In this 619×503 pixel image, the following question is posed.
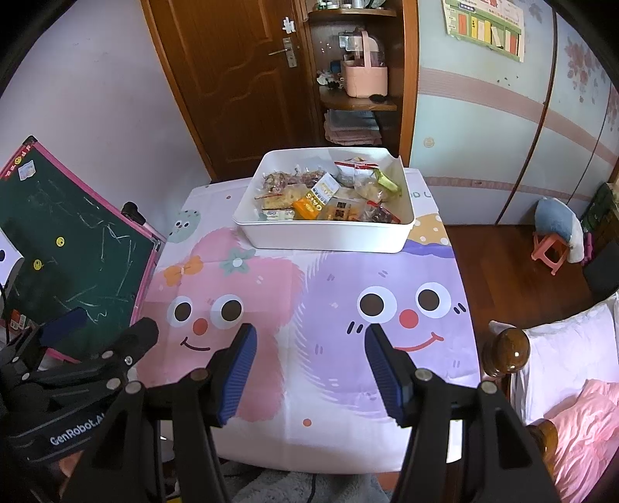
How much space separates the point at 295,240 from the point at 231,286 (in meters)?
0.151

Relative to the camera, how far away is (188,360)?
362 millimetres

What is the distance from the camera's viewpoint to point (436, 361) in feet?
1.013

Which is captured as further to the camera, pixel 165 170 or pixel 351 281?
pixel 165 170

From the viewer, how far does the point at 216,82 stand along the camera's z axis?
40.64 inches

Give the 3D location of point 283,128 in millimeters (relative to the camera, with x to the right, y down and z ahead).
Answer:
(-175, -893, 1337)

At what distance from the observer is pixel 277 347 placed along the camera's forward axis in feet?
1.184

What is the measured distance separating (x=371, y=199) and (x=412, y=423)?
17.01 inches

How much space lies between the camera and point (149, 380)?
0.343m

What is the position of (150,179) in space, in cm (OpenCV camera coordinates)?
(-87.5, -47.4, 101.3)

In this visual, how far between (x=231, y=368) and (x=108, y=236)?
774mm

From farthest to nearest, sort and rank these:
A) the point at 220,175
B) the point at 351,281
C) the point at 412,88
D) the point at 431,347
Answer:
the point at 220,175 > the point at 412,88 > the point at 351,281 > the point at 431,347

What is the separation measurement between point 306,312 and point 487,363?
18.54 inches

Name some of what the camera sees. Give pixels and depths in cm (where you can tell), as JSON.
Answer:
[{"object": "pink stool", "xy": [553, 248]}, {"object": "snacks", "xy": [327, 195], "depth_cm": 45.3}, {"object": "bed", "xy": [573, 379]}]

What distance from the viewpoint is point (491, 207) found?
1.094 metres

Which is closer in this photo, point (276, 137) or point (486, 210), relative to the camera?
point (486, 210)

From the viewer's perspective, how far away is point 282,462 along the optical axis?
0.257m

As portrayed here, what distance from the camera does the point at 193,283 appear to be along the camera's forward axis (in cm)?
45.1
